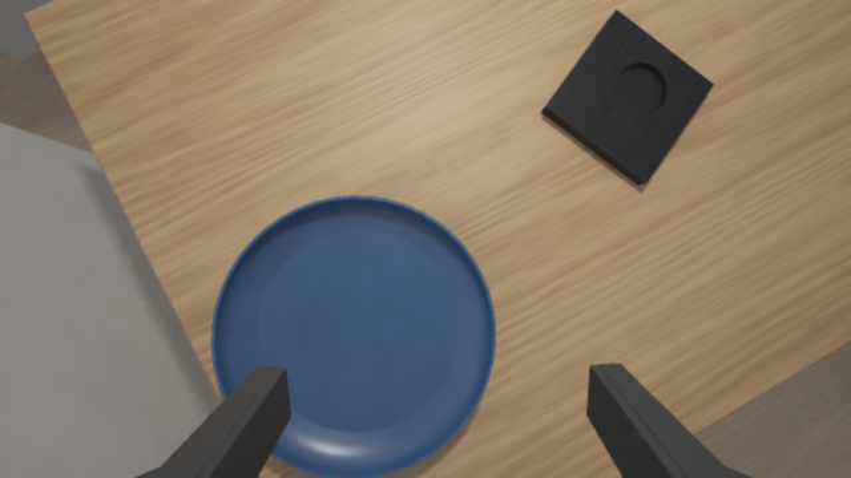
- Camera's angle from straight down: 5 degrees
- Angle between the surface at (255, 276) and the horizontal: 31 degrees
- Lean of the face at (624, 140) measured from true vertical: 90 degrees
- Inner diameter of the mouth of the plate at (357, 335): 19.1 cm
